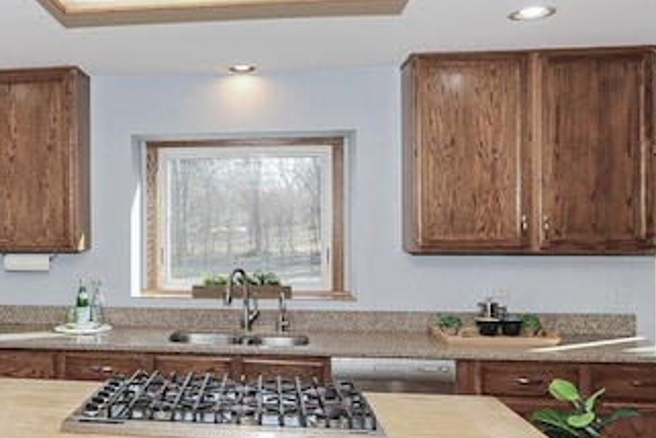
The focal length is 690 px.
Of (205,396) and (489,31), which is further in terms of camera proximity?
(489,31)

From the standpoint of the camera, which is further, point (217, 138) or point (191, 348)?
point (217, 138)

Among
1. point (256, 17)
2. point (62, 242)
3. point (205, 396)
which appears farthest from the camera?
point (62, 242)

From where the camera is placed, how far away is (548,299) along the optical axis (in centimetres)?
413

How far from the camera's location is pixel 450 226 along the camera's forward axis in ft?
12.3

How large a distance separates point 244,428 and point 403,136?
2563 millimetres

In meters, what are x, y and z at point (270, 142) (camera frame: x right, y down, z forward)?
(-0.36, -0.46, 4.22)

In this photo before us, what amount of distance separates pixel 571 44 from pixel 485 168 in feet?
2.31

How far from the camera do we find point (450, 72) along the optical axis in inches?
148

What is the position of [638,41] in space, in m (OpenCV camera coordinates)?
(1.47, -0.84, 3.71)

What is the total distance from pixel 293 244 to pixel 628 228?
1762 millimetres

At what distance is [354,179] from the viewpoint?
4135 mm

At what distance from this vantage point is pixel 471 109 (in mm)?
3761

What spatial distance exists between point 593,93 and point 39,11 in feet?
8.83

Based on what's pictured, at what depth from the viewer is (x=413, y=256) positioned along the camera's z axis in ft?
13.5

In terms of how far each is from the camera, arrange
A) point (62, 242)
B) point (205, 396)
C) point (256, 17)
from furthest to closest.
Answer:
point (62, 242)
point (256, 17)
point (205, 396)

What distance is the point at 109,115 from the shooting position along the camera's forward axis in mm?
4073

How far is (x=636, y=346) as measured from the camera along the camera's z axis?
12.3ft

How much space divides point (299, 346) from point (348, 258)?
2.82ft

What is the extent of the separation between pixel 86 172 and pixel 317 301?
156 centimetres

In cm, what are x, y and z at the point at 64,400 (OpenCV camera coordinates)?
(-85, 59, 210)

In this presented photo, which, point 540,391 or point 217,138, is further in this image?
point 217,138

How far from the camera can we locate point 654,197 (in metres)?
3.77
